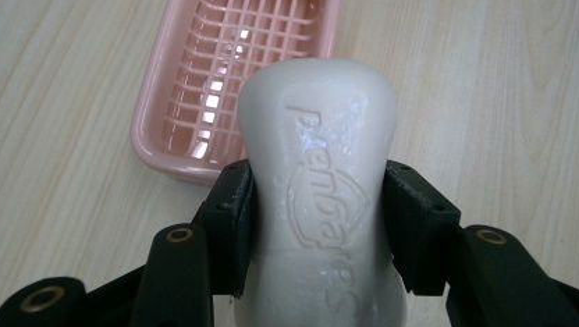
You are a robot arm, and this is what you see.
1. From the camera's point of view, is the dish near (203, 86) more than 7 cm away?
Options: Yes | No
Yes
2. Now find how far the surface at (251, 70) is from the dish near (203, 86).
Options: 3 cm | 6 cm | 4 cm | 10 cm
3 cm
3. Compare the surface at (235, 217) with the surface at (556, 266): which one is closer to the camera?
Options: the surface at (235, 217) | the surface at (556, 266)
the surface at (235, 217)
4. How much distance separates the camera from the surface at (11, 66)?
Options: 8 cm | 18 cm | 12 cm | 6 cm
18 cm
